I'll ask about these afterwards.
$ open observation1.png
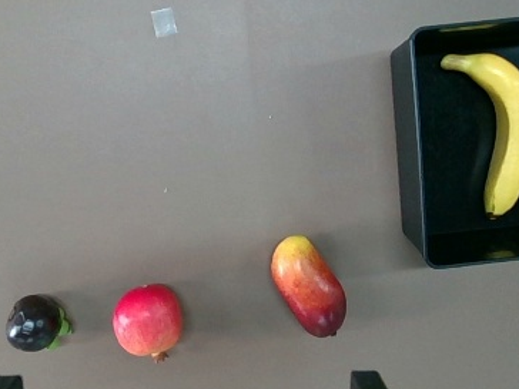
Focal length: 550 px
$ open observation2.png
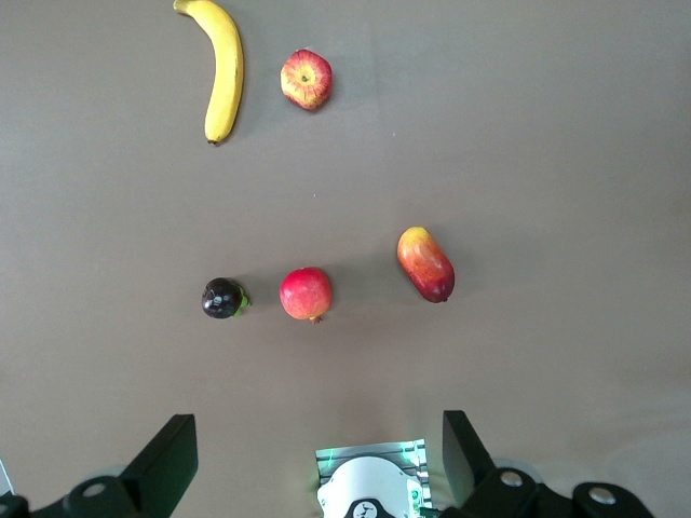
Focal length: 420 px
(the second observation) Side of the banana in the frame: left.
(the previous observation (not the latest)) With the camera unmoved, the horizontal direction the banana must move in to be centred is left.
